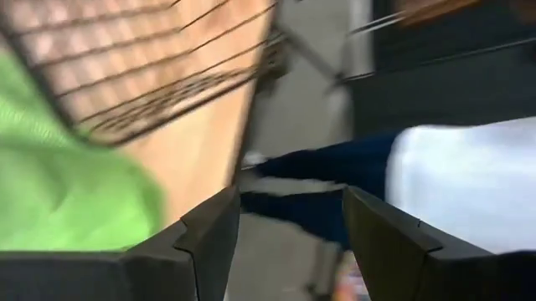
Question: Point to a loose green towel.
Answer: (68, 175)

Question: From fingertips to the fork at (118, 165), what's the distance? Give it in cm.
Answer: I can't tell, because I don't see any fork.

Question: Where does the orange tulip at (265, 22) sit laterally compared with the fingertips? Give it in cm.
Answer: I can't tell, because I don't see any orange tulip.

